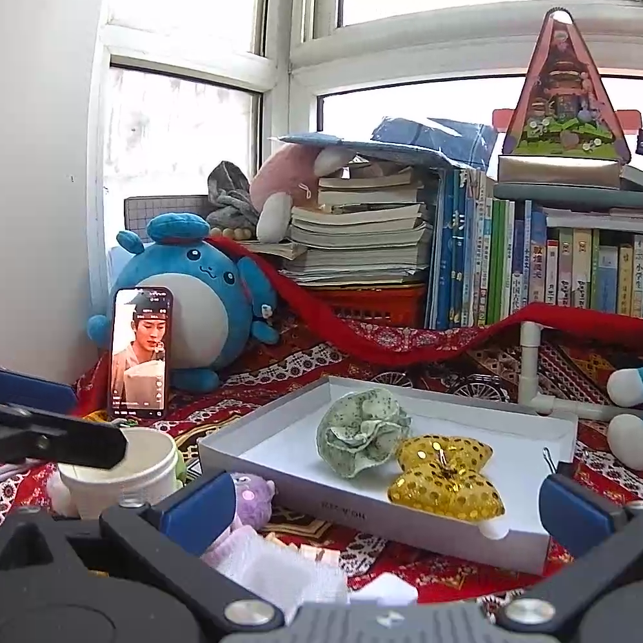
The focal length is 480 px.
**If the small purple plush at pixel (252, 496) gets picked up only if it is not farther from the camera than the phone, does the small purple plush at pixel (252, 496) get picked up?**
yes

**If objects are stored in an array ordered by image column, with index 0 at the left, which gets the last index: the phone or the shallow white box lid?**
the shallow white box lid

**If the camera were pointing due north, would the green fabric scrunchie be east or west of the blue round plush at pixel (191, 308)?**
east

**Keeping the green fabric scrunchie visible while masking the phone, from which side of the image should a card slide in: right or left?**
left

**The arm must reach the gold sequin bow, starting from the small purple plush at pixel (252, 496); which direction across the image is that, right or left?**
right

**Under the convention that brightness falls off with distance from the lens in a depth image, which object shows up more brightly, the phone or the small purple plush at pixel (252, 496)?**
the small purple plush

